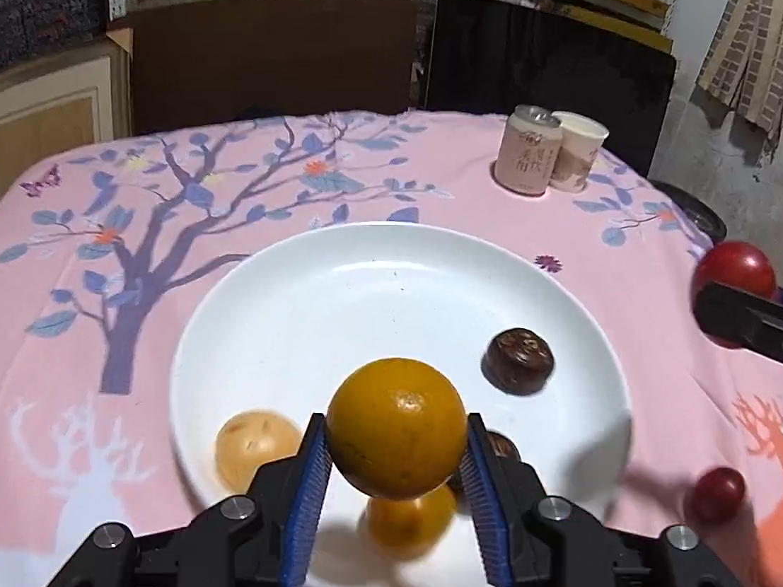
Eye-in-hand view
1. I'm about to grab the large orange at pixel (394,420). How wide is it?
3.5 cm
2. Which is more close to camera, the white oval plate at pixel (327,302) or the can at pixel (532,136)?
the white oval plate
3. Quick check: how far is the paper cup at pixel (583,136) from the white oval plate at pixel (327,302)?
35.6 cm
